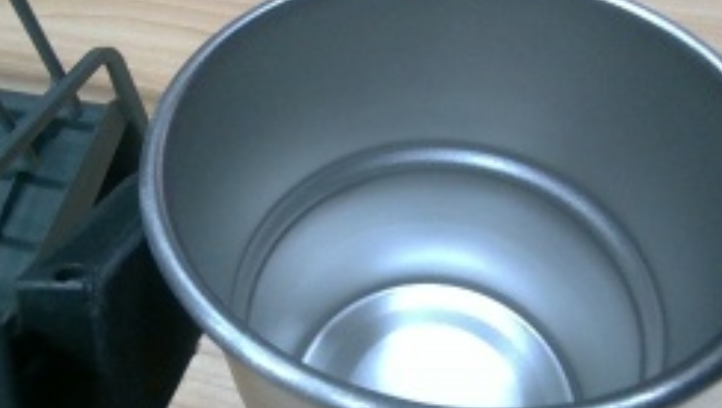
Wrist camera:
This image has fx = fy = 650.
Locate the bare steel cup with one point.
(x=469, y=243)

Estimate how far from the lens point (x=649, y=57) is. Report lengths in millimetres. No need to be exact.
88

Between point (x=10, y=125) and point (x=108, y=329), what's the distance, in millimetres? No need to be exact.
107

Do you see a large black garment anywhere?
nope

